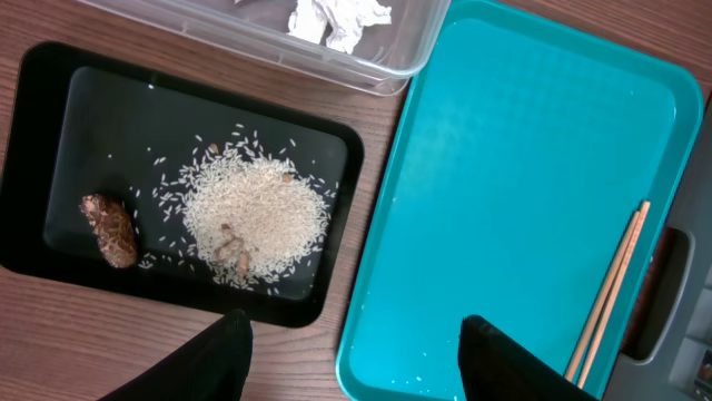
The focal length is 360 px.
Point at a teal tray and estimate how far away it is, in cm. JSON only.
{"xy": [547, 133], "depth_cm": 36.7}
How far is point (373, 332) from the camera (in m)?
0.375
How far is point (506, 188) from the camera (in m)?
0.370
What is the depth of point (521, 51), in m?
0.352
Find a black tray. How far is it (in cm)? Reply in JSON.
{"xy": [102, 107], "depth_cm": 31.2}
